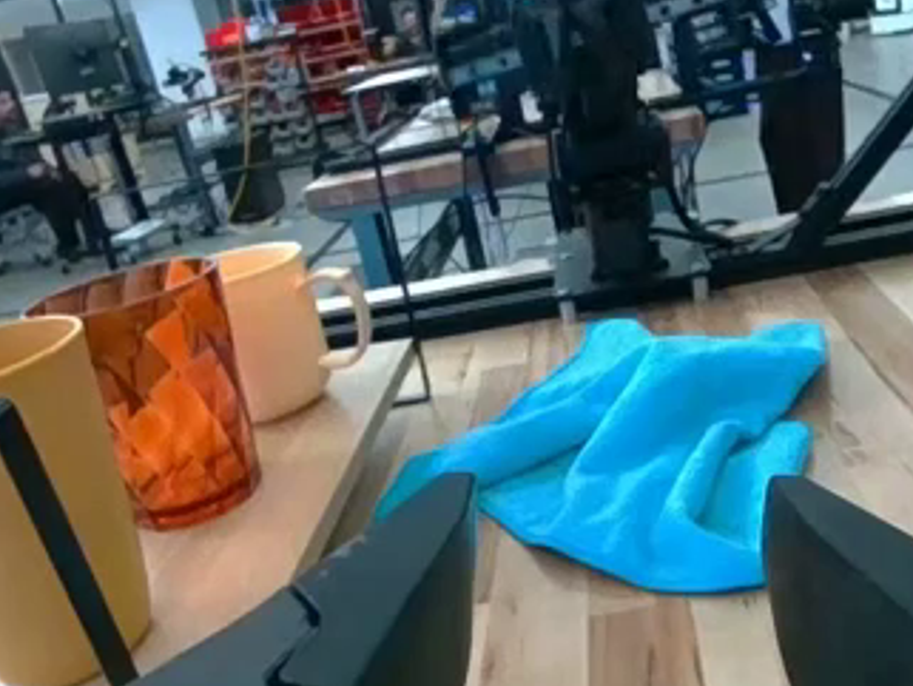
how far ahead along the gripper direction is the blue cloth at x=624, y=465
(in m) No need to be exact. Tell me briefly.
0.33 m along the approach axis.
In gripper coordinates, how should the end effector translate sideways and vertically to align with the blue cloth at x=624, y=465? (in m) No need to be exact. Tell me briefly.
Go 0.03 m to the right and 0.16 m down.
